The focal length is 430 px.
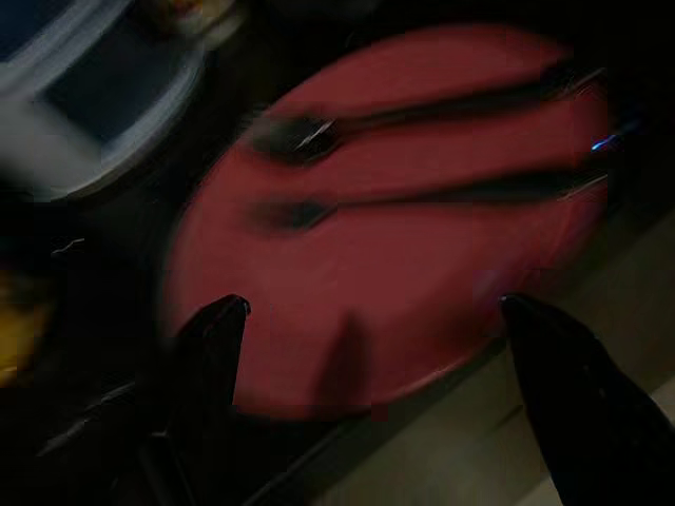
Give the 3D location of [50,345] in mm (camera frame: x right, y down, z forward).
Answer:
(-205, 68, 300)

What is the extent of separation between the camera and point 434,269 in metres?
0.172

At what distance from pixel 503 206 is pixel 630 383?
0.108 m

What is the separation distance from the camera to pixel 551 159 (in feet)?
0.554

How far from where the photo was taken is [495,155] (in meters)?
0.184

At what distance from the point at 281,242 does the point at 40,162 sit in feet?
0.990

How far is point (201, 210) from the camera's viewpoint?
10.08 inches

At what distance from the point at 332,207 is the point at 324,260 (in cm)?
3.2

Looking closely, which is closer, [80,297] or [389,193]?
[389,193]

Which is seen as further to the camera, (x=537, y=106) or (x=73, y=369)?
(x=73, y=369)

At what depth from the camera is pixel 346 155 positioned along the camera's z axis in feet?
0.765

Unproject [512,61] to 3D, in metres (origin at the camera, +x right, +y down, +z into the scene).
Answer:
(0.083, -0.091, 0.207)

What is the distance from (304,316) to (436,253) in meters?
0.063

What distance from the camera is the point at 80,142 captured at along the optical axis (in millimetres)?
379

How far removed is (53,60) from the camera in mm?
340

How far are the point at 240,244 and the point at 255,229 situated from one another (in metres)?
0.011

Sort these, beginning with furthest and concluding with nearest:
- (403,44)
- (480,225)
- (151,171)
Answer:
(151,171) → (403,44) → (480,225)

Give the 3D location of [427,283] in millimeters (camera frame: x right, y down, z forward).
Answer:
(35, 13, 170)

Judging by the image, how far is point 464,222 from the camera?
0.574ft

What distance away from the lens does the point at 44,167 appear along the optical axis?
389 millimetres

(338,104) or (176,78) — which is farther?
(176,78)

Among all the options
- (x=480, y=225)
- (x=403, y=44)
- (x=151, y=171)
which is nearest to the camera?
(x=480, y=225)
